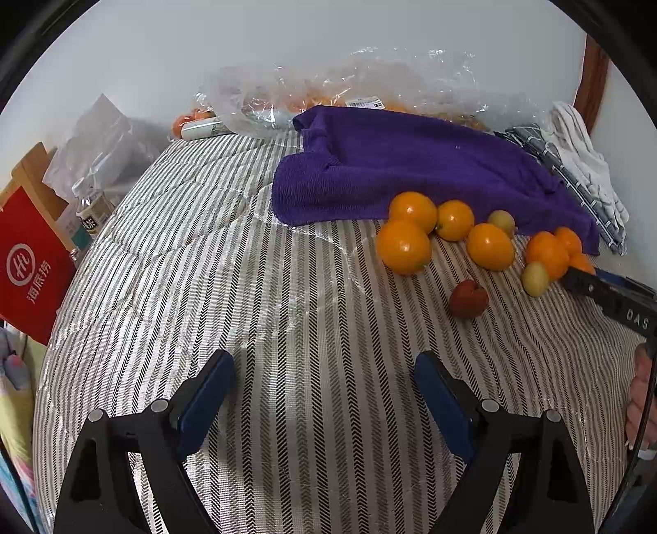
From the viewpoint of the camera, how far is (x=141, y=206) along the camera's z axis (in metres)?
0.205

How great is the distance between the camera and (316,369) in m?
0.116

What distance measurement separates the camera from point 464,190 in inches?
6.33

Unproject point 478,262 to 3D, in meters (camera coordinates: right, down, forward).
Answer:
(0.107, -0.015, 0.153)

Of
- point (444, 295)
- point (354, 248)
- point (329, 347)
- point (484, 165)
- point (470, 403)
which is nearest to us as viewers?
point (470, 403)

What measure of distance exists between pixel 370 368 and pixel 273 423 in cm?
5.3

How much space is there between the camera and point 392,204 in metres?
0.163

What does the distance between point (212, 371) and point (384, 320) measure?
0.090 m

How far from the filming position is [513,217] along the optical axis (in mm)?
172

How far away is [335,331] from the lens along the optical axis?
12.9cm

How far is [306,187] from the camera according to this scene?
157 mm

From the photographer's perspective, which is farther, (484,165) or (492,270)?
(484,165)

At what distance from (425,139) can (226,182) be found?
0.267m

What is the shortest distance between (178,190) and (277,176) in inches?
5.40

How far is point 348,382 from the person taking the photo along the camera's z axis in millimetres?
112

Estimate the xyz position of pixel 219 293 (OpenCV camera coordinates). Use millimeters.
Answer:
(-64, 5, 142)

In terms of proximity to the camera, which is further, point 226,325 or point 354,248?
point 354,248

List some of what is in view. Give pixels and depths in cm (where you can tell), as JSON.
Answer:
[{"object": "red paper bag", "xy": [29, 267]}, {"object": "small red fruit", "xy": [468, 298], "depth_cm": 12.3}, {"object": "purple towel", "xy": [411, 164], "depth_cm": 23.9}, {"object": "bottle", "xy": [90, 209]}]
